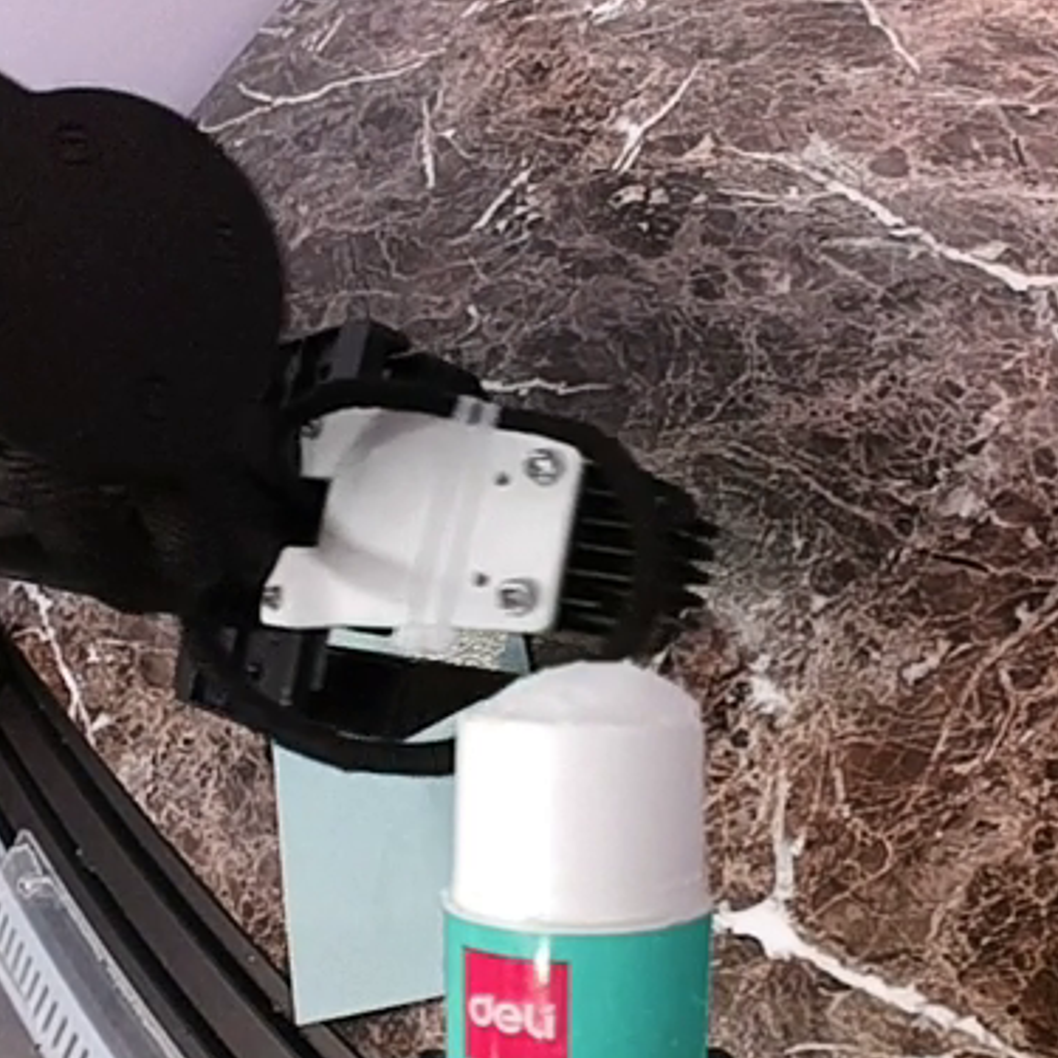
A gripper closing on the white cap seen at (579, 765) needs an opening of about 20 mm.
The 3D distance between the white cap seen at (579, 765) and the white-capped glue stick seen at (579, 907) comes to 11 mm.
